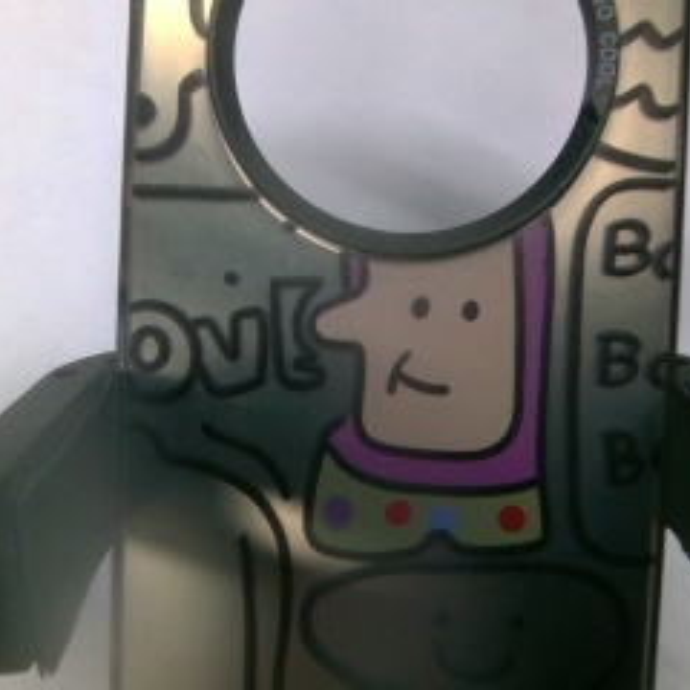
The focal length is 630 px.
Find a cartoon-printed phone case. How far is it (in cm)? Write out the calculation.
Position in the image: (409, 432)
Endpoints: (120, 339), (669, 350)
Size in the image = sqrt((669 - 120)^2 + (350 - 339)^2) = 549 px
True size ≈ 6.7 cm
Depth = focal length * true size / size in the image = 630 * 6.7 / 549 = 7.7 cm
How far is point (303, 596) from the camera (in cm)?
7.6
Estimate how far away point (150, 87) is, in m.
0.07
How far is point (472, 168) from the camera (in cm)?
15.4
